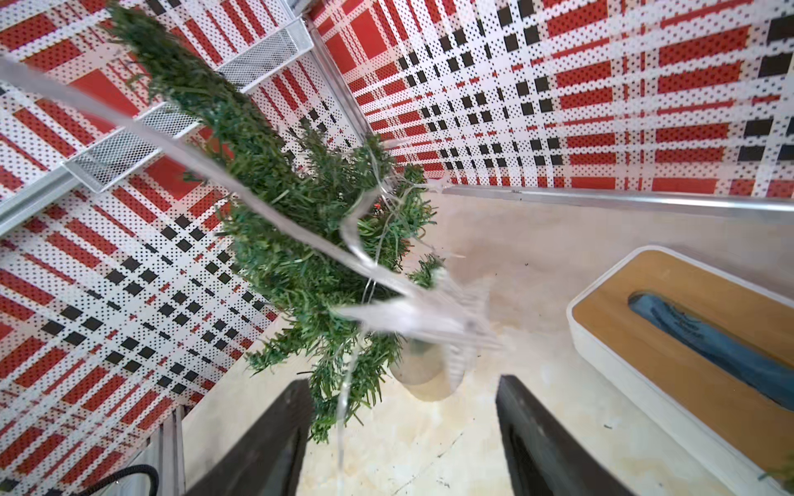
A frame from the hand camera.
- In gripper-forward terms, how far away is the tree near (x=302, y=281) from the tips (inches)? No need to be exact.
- 4in
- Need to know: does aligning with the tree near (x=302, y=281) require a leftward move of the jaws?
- yep
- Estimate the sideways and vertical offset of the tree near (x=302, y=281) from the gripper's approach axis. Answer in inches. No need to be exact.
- 3in left, then 1in down
